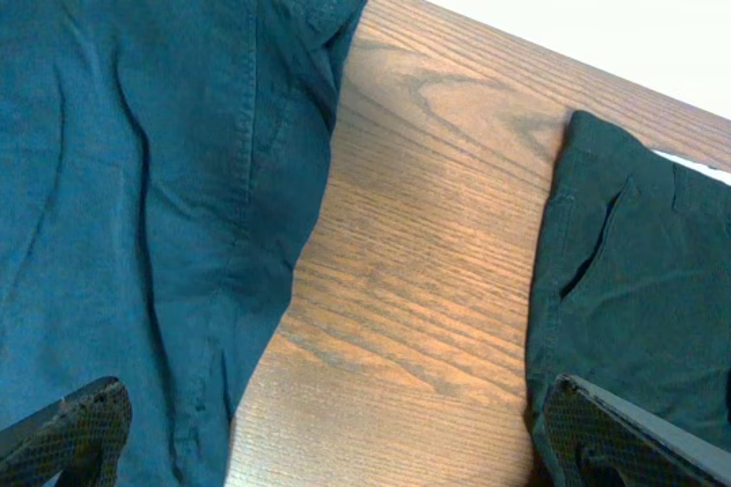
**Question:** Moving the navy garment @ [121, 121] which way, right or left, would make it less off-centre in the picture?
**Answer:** Right

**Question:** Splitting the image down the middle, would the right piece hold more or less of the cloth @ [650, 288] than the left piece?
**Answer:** More

